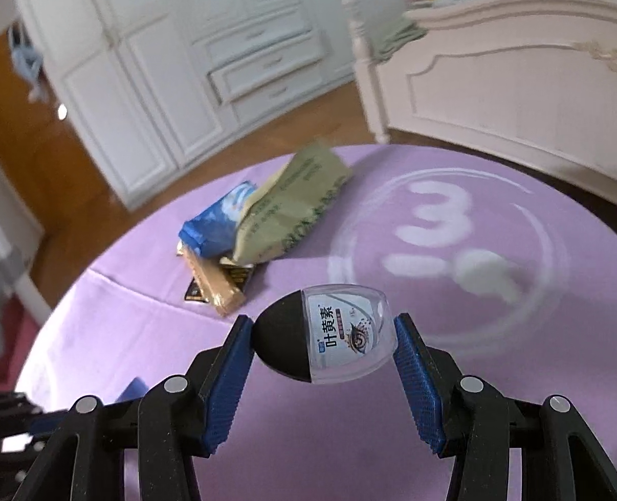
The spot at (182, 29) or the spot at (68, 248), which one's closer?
The spot at (182, 29).
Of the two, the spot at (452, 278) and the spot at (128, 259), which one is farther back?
The spot at (128, 259).
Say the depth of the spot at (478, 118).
Roughly 85 cm.
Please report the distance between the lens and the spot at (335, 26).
Roughly 203 cm.
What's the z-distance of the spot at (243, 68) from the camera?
Roughly 181 cm.
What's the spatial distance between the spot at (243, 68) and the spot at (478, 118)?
Roughly 157 cm.
